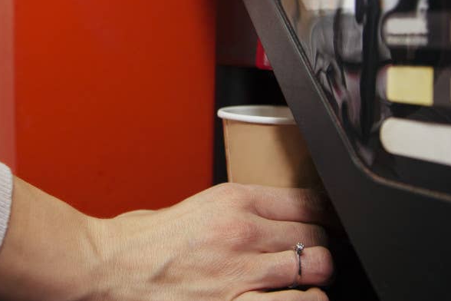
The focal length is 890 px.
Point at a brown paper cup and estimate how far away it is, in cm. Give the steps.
Position in the image: (266, 147)
Opposite edges: (219, 110), (320, 187)
Span in pixels = √((320 − 219)² + (187 − 110)²) = 127 px
Real span ≈ 8.9 cm
Depth = focal length × real span / span in pixels = 890 × 8.9 / 127 = 62.4 cm
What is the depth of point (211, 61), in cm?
77.4
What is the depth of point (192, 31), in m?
0.778
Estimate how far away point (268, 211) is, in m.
0.619
